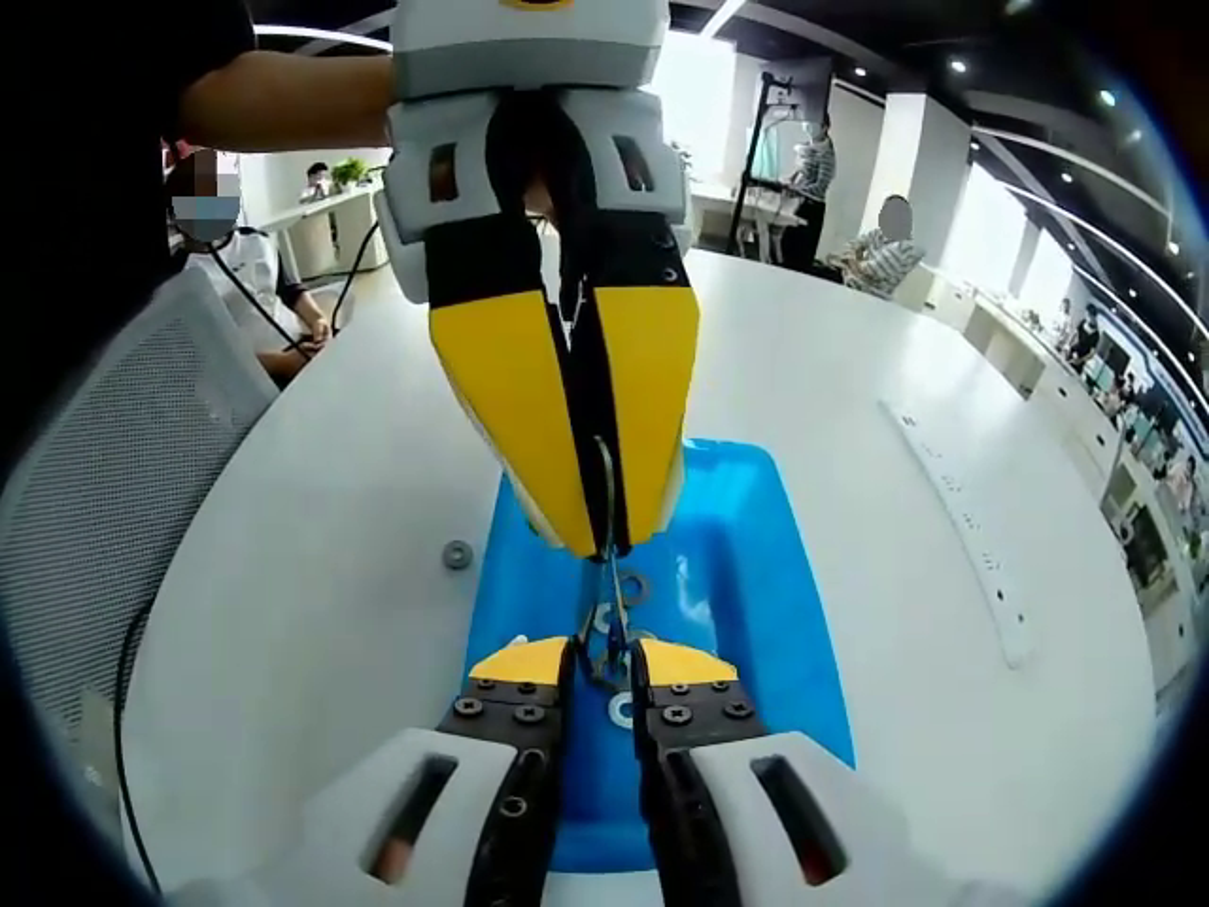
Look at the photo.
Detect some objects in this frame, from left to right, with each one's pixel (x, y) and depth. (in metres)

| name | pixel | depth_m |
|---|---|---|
| green potted plant | [348, 172] | 2.177 |
| metal washer | [456, 554] | 0.185 |
| metal washer | [622, 700] | 0.140 |
| blue plastic tray | [730, 577] | 0.185 |

